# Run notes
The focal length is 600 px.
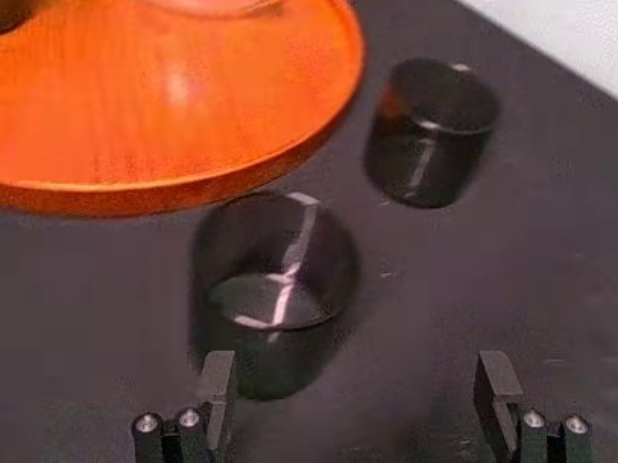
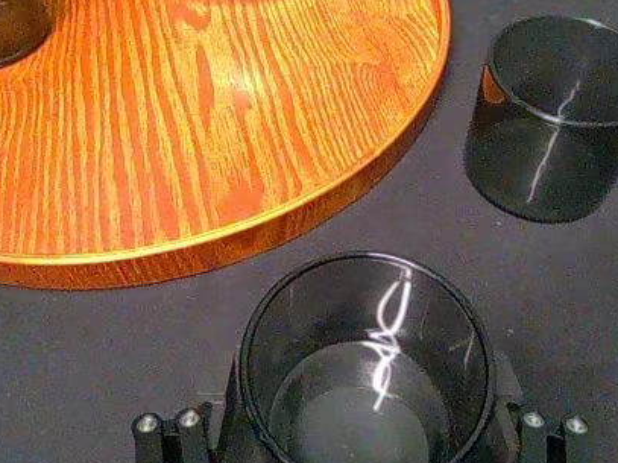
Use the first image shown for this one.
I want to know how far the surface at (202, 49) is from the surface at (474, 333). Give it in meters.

0.249

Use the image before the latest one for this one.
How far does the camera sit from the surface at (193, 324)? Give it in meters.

0.243

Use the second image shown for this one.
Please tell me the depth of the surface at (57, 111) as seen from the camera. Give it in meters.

0.293

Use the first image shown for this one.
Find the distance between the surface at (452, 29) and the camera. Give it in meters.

0.474

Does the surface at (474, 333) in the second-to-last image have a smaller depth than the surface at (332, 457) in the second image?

No

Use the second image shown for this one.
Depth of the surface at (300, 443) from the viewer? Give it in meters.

0.187

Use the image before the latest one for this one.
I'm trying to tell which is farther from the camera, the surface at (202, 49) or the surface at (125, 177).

surface at (202, 49)

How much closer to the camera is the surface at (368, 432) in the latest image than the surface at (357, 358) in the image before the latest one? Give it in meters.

0.082

